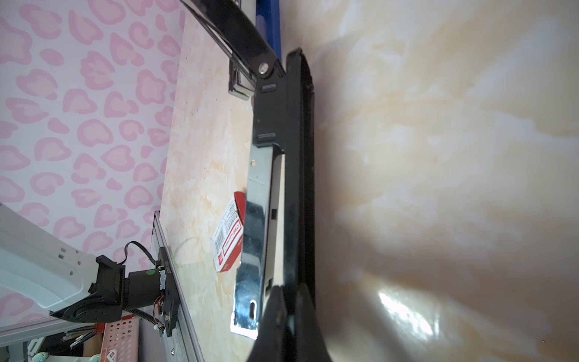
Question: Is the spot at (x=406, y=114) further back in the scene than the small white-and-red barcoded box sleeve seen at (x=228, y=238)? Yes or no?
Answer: No

